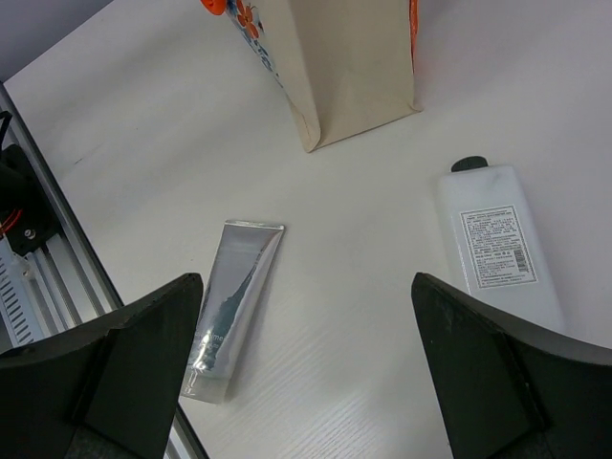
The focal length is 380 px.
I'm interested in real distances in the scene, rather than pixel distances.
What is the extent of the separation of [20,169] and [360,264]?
52.4 cm

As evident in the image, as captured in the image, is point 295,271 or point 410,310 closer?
point 410,310

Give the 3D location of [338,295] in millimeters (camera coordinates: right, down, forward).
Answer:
(31, 65, 395)

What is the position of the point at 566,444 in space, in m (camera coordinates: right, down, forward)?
(0.044, 0.036, 0.064)

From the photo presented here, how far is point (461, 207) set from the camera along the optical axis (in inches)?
13.94

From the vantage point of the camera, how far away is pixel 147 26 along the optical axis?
0.632 meters

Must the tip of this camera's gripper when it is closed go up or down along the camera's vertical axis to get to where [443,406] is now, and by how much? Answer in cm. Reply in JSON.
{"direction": "down", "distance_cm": 3.5}

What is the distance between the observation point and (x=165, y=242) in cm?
46.6

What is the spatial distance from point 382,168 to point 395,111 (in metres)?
0.073

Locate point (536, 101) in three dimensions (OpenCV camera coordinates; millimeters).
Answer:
(262, -152, 427)

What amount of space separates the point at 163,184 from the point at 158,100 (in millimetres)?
150

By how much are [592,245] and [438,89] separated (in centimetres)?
24.4

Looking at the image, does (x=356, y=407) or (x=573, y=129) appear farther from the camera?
(x=573, y=129)

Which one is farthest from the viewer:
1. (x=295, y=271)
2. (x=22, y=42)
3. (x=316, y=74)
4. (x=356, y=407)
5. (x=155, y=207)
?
(x=22, y=42)

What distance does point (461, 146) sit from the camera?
0.426 meters

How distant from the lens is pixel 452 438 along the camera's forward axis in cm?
11.0

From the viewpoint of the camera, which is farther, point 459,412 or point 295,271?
point 295,271

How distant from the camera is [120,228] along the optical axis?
19.24 inches

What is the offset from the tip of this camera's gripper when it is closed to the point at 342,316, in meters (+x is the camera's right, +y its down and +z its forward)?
(0.036, 0.066, 0.236)

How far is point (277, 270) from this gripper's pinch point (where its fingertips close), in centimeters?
27.4

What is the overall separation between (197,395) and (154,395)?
26.8cm

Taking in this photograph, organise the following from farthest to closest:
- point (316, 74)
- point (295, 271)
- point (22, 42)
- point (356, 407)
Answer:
point (22, 42), point (295, 271), point (316, 74), point (356, 407)

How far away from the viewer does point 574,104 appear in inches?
16.37

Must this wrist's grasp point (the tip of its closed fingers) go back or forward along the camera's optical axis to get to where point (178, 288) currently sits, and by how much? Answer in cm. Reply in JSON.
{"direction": "back", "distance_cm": 2.1}

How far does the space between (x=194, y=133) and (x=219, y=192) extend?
4.30 inches

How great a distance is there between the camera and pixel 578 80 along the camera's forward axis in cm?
42.6

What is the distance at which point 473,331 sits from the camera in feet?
0.308
